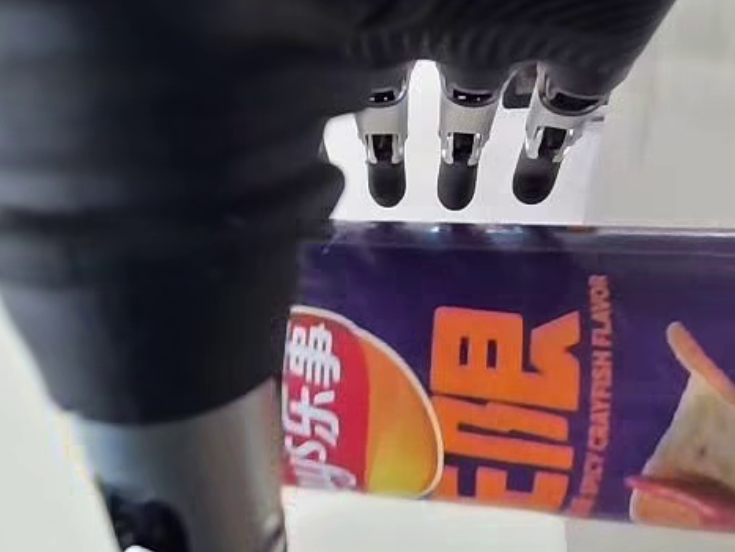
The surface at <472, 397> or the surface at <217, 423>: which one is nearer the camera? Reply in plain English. The surface at <217, 423> is closer to the camera.
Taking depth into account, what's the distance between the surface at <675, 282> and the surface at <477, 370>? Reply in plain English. 0.04 metres or so.
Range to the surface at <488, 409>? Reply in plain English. It's about 0.10 metres away.
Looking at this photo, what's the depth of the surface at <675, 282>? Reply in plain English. Somewhere near 0.10 metres.
